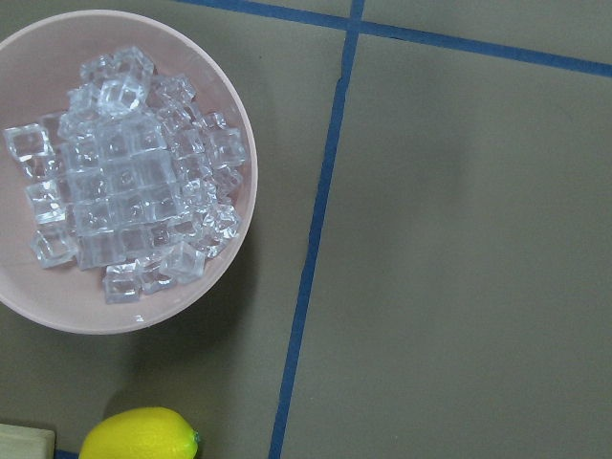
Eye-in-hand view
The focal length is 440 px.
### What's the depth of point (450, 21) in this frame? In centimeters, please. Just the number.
36.2

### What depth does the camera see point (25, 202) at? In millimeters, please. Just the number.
324

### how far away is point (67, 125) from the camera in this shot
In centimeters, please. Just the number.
31.4

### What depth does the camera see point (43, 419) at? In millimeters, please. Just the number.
377

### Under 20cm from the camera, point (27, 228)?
nope

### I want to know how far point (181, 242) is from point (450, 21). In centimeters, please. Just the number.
27.8

